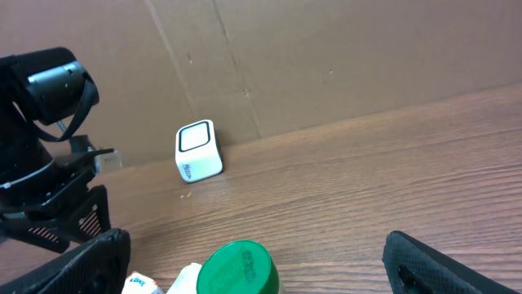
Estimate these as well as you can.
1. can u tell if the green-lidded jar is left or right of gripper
Left.
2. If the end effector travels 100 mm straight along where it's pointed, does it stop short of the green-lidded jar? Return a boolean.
False
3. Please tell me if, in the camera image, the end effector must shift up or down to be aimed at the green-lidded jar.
Down.
